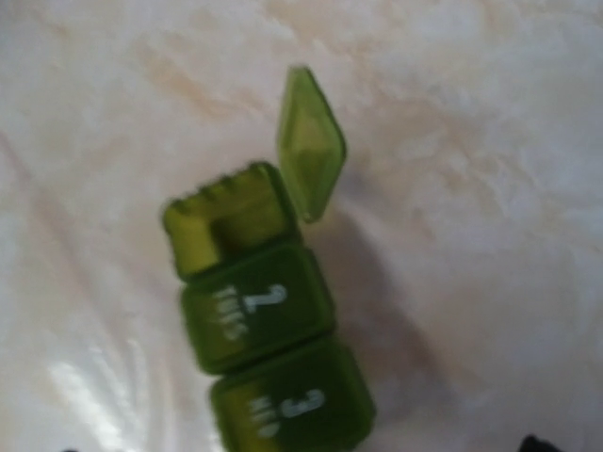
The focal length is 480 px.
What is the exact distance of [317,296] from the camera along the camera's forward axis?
0.13 metres

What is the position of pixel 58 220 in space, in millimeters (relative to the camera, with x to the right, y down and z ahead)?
(-100, -2, 189)

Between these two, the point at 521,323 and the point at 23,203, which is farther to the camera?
the point at 23,203

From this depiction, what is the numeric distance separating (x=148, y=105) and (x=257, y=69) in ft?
0.16

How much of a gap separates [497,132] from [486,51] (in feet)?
0.11

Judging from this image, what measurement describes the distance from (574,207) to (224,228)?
0.361 feet

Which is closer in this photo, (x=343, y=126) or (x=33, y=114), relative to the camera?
(x=343, y=126)

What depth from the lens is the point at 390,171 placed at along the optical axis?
0.521 feet

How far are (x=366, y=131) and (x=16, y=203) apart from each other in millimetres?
156

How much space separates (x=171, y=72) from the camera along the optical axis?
197 millimetres

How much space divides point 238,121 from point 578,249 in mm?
127

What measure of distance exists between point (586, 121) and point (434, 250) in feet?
0.23

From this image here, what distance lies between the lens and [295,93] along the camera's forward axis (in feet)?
0.38

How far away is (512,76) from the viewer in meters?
0.16

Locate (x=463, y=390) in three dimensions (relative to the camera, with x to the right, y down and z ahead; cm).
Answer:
(4.9, 4.8, 13.3)

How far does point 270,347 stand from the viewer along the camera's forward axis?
0.13 meters

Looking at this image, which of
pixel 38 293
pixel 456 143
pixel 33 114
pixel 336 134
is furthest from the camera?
pixel 33 114

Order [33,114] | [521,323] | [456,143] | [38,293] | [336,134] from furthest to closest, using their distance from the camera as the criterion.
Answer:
[33,114]
[38,293]
[456,143]
[521,323]
[336,134]

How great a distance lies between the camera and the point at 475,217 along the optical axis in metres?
0.15

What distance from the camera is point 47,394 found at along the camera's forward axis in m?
0.17

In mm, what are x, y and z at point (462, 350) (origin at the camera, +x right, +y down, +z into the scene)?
(49, 37, 137)

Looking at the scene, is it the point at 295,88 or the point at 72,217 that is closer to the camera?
the point at 295,88

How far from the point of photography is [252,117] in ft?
0.59
